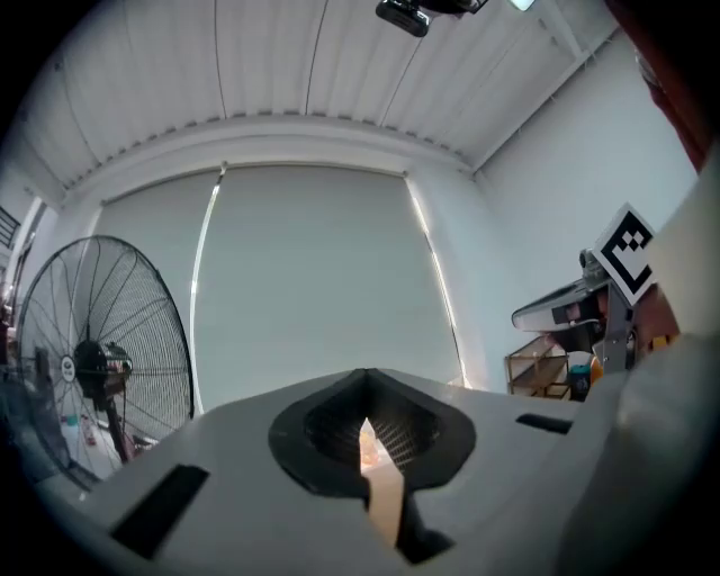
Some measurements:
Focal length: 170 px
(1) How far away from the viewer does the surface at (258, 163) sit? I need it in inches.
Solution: approximately 45.0 inches
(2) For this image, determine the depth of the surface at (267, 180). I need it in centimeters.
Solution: approximately 112.7 centimeters
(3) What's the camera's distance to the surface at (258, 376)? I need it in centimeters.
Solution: approximately 76.7 centimeters
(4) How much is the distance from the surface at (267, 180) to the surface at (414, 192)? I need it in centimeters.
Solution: approximately 133.3 centimeters
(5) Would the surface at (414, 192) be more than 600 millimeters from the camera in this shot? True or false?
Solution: true
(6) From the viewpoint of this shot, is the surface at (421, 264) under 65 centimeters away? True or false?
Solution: false
